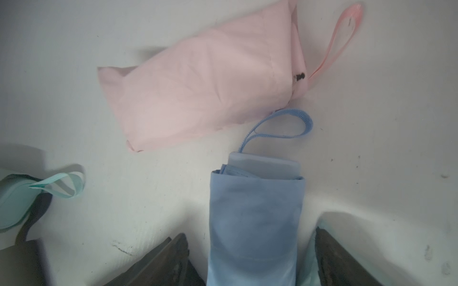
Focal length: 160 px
Left or right of the gripper: the pink umbrella seen at [203, 81]?
left

How far in front of the tool tip does the pink umbrella seen at [203, 81] sit along the gripper's pointing direction, ignoring sideways offset?
around 6.4 cm

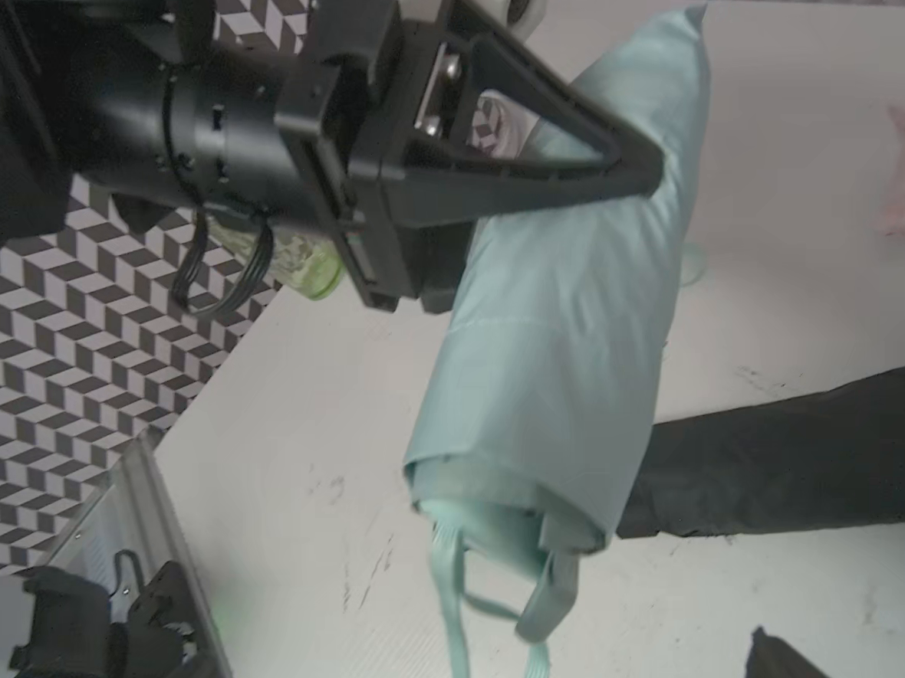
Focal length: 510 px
Left or right of the gripper: the mint umbrella seen at [553, 346]?
right

How far in front of the tool tip does the mint umbrella seen at [553, 346] sit along the gripper's pointing direction, ignoring sideways offset?
around 6.2 cm

